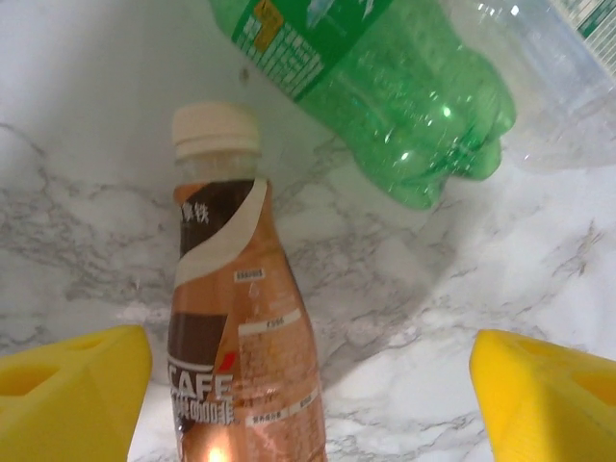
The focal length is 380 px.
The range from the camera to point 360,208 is 18.5 cm.
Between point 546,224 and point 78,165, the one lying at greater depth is point 546,224.
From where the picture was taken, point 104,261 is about 15.9 cm away.
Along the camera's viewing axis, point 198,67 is 15.5 cm out.
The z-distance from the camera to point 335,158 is 17.7 cm.
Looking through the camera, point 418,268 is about 19.9 cm away.
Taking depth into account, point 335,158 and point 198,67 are 7.1 cm apart.
